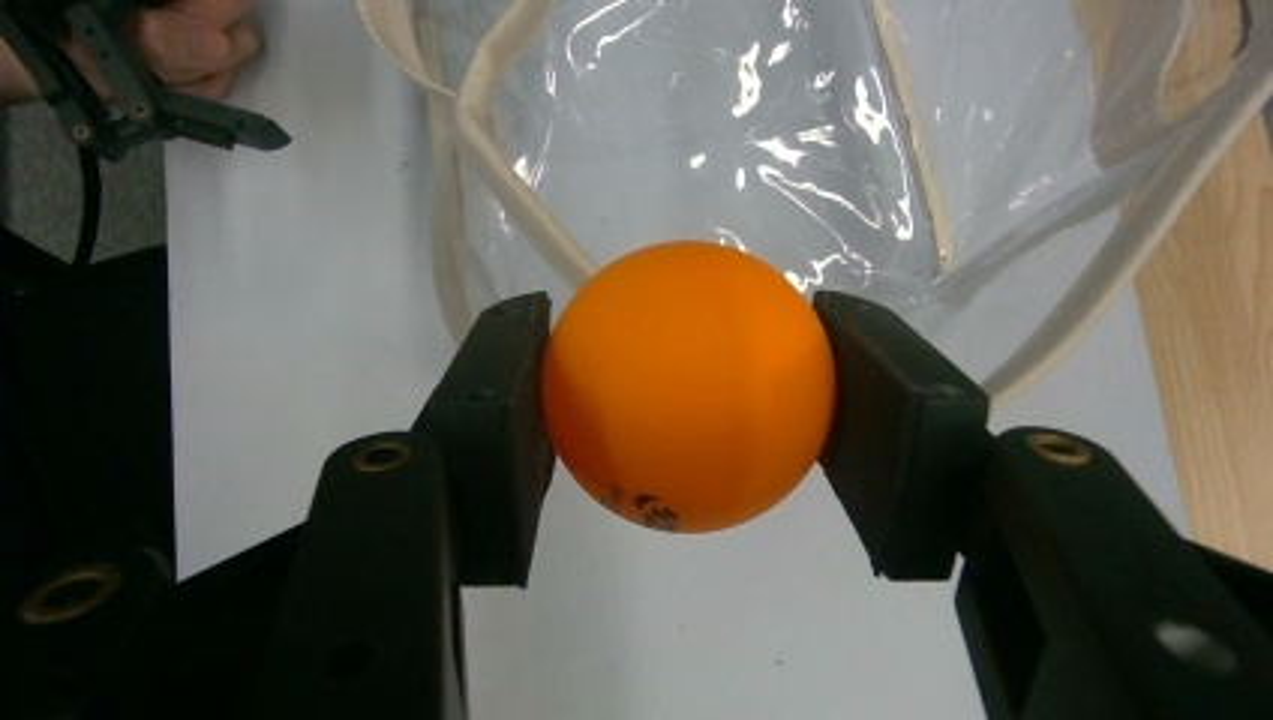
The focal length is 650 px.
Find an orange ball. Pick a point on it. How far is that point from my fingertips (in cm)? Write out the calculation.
Where the fingertips would meet: pixel (686, 409), depth ≈ 11.2 cm
Orange ball: pixel (686, 361), depth ≈ 8.8 cm
Ahead = object depth - fingertip depth = 8.8 - 11.2 = -2.4 cm
Right of the fingertips ≈ -0.2 cm
Down from the fingertips ≈ -0.8 cm
Straight-line distance = √(ahead² + right² + down²) = √((-2.4)² + (-0.2)² + (-0.8)²) = 2.5 cm
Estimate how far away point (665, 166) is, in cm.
33.7
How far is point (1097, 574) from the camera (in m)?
0.055
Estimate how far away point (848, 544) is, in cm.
31.3
